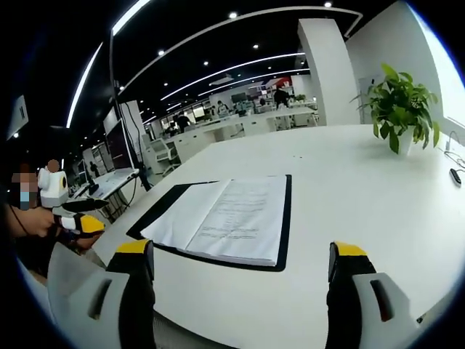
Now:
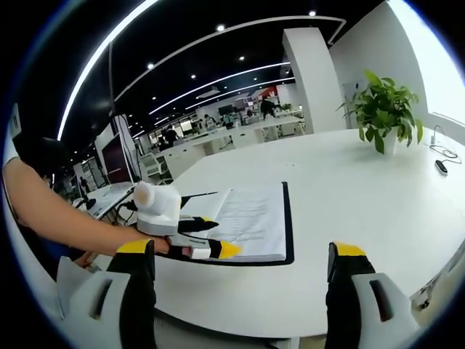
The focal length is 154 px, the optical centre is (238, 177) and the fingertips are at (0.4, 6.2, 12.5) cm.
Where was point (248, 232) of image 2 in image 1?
[241, 229]
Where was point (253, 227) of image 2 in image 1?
[247, 224]
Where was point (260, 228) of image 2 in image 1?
[254, 226]
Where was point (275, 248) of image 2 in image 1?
[267, 251]
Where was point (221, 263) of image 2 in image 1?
[210, 261]
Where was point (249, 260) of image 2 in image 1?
[237, 262]
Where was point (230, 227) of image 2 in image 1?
[223, 222]
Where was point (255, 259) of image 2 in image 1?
[243, 262]
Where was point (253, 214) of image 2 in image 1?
[250, 209]
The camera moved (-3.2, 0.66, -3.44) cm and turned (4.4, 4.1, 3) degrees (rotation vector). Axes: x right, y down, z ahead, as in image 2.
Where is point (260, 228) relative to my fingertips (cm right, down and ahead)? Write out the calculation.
In image 1: (254, 226)
Lens distortion: small
With the camera's turn undone = (254, 226) rotated by (-4.4, -4.1, -3) degrees = (246, 238)
Shift in x = 246 - 260 = -14 px
Pixels from centre = 246 - 238 = 8 px
Depth = (focal length · move right - pixels from centre · move ahead) / shift = (154 · (-3.2) - 8 · (-3.44)) / (-14) = (-492.8 - (-27.52)) / (-14) = -465.28 / (-14) = 33.2 cm
Right of the camera ≈ 5.0 cm
Down from the camera ≈ 11.6 cm
Offset = (right, down, depth) - fingertips = (5.0, 11.6, 33.2) - (0.4, 6.2, 12.5) = (4.6, 5.4, 20.7) cm
Between the fingers? no
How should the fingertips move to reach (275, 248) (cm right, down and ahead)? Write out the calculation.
In image 1: (267, 251)
Lens distortion: small
With the camera's turn undone = (267, 251) rotated by (-4.4, -4.1, -3) degrees = (261, 264)
Shift in y = 264 - 248 = 16 px
Pixels from centre = 264 - 177 = 87 px
Depth = (focal length · move down - pixels from centre · move ahead) / shift = (154 · 0.66 - 87 · (-3.44)) / 16 = (101.64 - (-299.28)) / 16 = 400.92 / 16 = 25.1 cm
Right of the camera ≈ 6.7 cm
Down from the camera ≈ 12.8 cm
Offset = (right, down, depth) - fingertips = (6.7, 12.8, 25.1) - (0.4, 6.2, 12.5) = (6.3, 6.6, 12.6) cm
Between the fingers? no
